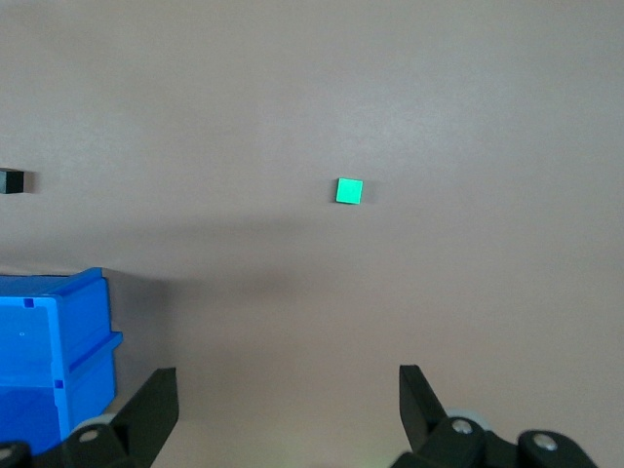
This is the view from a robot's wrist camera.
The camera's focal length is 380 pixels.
**Question:** Tell me how far into the scene the empty blue bin sits, measured from the camera. Measure in cm. Round it.
**Answer:** Around 53 cm

**Question:** The green cube located at (x=349, y=192) less wide than 3 cm?
**Answer:** No

**Question:** i need the depth for the black cube located at (x=12, y=180)
Measure in cm. Round it.
**Answer:** Around 58 cm

